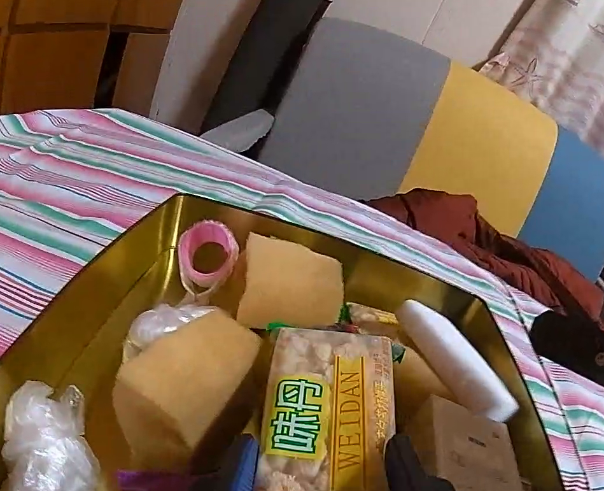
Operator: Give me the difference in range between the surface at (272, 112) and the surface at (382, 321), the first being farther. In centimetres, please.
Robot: 77.3 centimetres
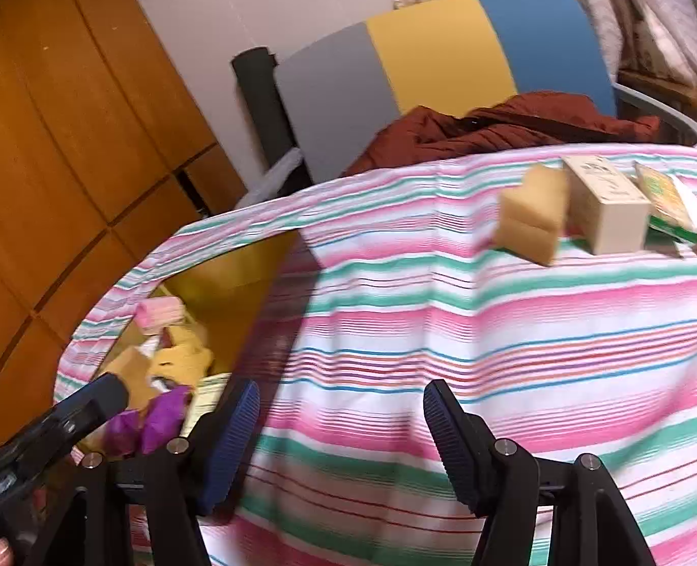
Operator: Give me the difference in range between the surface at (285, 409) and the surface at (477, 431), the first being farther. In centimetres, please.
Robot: 12.4 centimetres
